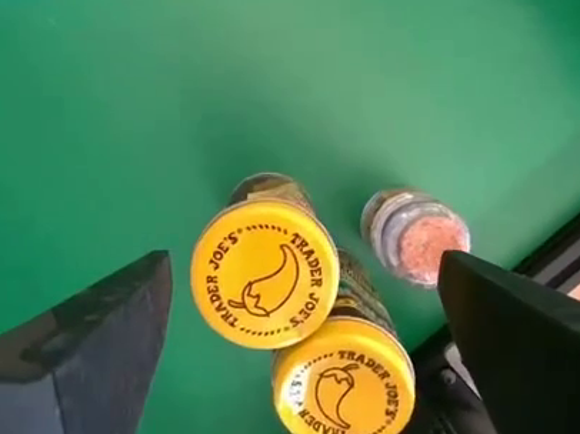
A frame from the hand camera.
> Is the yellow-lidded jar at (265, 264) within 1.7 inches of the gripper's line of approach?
yes
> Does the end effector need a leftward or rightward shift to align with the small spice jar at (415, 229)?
right
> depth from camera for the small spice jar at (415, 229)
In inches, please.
about 8 inches
